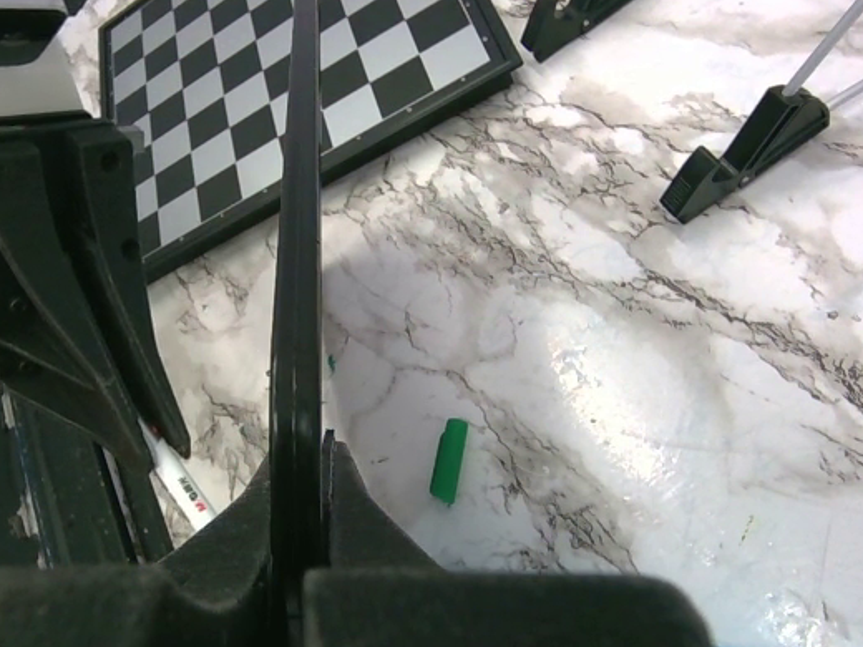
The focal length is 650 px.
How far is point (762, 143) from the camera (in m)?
0.28
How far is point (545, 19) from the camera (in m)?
0.36
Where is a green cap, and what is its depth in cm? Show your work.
Pixel: (448, 460)
Edge pixels: (441, 500), (455, 419)
Apparent size = √((455 - 441)² + (500 - 419)²) = 82 px
True size ≈ 4.2 cm
Depth = focal length · true size / apparent size = 650 · 4.2 / 82 = 33.3 cm
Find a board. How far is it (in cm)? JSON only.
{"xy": [370, 55], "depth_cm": 42.8}
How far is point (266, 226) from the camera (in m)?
0.45
